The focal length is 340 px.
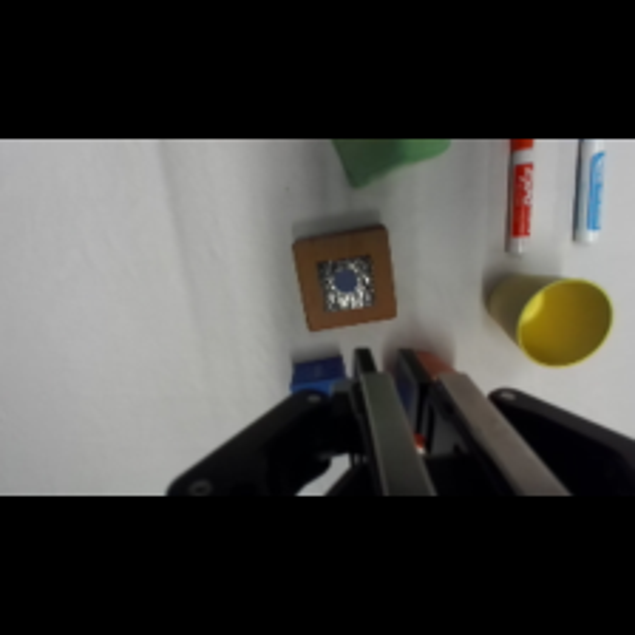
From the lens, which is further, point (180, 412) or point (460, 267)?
point (180, 412)

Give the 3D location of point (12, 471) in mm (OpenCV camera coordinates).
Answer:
(-397, 196, 445)

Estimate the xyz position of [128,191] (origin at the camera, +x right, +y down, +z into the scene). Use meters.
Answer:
(-0.191, -0.132, 0.344)

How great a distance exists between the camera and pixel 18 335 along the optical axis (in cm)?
39.0

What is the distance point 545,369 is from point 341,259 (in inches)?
10.90

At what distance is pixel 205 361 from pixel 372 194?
26.0 centimetres

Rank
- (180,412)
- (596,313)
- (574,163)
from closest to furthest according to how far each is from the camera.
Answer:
(596,313), (574,163), (180,412)

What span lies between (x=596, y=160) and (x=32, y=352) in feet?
2.055

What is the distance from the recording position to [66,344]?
39.3cm

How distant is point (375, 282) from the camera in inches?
13.03

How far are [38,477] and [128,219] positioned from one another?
14.41 inches

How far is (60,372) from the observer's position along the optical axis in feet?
1.322

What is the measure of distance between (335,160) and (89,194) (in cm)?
25.0

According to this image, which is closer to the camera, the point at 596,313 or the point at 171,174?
the point at 596,313

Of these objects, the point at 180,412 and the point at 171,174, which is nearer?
the point at 171,174

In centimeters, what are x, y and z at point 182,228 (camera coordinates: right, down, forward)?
(-14.0, -9.7, 35.4)

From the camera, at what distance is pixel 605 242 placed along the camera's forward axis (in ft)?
1.165

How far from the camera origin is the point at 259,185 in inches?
13.47

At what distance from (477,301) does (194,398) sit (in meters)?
0.344

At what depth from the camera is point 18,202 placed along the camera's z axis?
348 millimetres

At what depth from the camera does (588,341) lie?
1.028 ft

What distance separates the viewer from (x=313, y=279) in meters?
0.329

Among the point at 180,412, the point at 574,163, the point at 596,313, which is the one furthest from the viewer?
the point at 180,412
